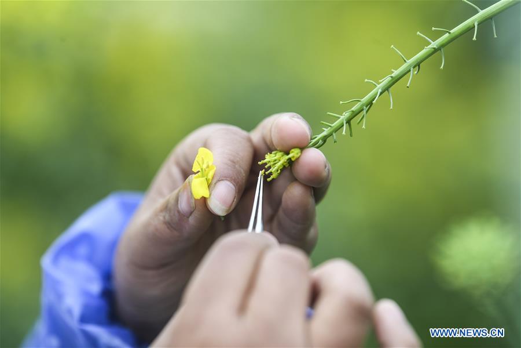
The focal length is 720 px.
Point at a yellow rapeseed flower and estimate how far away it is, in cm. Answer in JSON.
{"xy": [202, 173], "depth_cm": 28.2}
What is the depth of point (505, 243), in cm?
40.8
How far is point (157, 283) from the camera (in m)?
0.383
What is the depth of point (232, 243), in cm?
20.3
